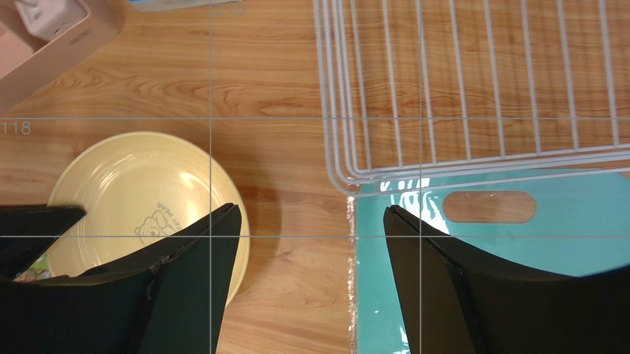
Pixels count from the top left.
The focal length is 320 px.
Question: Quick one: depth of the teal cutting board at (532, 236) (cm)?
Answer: 29.6 cm

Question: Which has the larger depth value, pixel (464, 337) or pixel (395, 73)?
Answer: pixel (395, 73)

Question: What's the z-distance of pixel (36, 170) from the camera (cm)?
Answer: 39.7 cm

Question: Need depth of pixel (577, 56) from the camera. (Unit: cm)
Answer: 29.4 cm

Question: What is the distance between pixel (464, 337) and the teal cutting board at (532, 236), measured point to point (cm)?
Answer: 28.5 cm

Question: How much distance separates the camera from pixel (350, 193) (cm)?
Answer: 32.7 cm

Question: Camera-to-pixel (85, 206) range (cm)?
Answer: 32.5 cm

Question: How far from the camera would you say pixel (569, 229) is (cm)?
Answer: 29.0 cm

